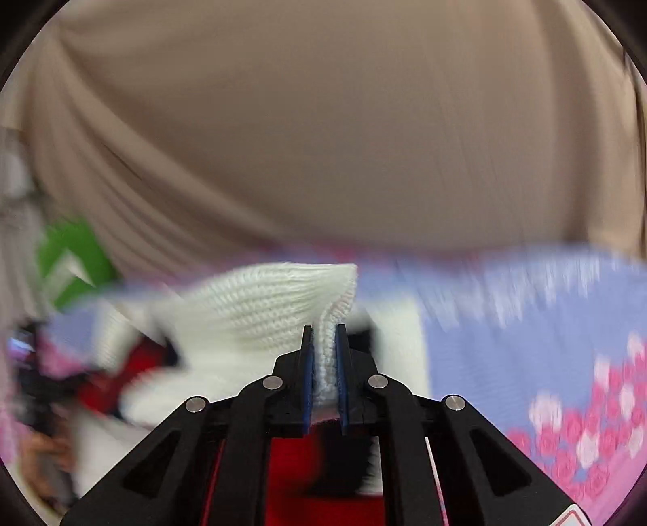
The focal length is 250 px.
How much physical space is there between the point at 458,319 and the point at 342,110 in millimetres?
235

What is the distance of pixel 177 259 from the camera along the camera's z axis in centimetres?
46.8

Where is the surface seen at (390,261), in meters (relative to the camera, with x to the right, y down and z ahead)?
(0.081, -0.012, 0.302)

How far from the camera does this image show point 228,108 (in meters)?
0.222

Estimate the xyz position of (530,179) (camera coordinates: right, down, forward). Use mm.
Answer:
(259, -116, 219)

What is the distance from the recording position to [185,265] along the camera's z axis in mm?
473

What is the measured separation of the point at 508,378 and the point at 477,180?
0.711 ft

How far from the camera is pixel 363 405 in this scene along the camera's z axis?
6.9 cm

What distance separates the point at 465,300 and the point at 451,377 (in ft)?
0.276

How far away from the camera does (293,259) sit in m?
0.337

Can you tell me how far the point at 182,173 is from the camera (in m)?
0.297

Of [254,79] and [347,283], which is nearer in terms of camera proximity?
[347,283]

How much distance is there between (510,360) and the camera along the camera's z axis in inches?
6.34

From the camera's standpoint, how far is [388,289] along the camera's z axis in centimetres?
26.5

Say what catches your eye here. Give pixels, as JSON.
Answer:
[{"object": "sweater", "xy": [275, 308]}]

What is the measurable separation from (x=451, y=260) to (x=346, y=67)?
0.251 metres

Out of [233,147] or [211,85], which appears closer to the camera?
[211,85]

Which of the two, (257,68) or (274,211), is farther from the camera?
(274,211)
